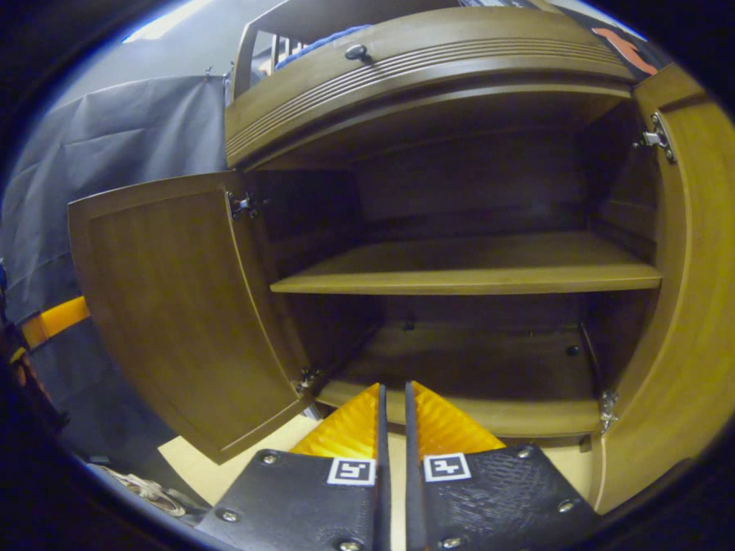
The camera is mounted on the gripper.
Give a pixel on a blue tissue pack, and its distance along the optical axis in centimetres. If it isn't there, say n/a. n/a
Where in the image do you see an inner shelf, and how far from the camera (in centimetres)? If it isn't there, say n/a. x=469, y=275, 28.5 centimetres
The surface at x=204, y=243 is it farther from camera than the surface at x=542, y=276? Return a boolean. True
